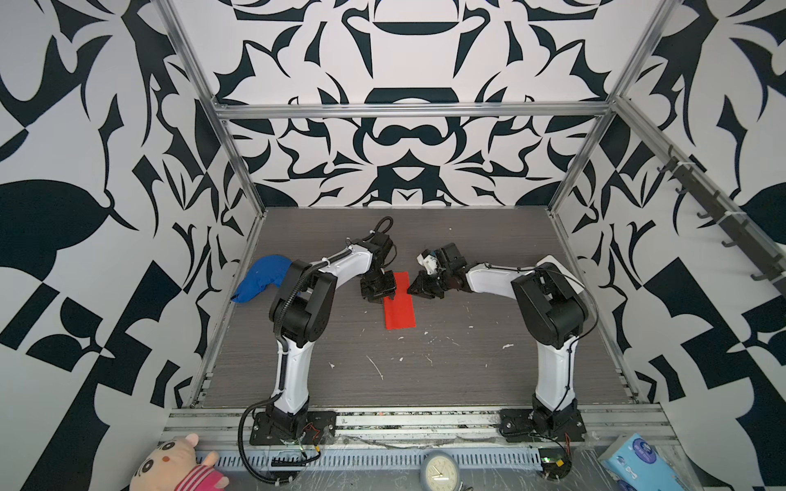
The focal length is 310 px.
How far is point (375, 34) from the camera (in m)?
0.809
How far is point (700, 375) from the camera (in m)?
0.682
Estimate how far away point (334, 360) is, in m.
0.863
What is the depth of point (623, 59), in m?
0.874
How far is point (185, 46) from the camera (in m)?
0.809
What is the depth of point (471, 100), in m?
0.965
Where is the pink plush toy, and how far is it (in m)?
(176, 464), 0.643 m
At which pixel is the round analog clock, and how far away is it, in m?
(440, 470), 0.663 m
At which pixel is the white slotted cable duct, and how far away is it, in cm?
(351, 458), 71.5 cm
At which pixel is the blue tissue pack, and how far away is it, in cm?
(632, 463), 66.4 cm
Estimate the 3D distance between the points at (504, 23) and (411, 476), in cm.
111.8
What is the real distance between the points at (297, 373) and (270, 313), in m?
0.137
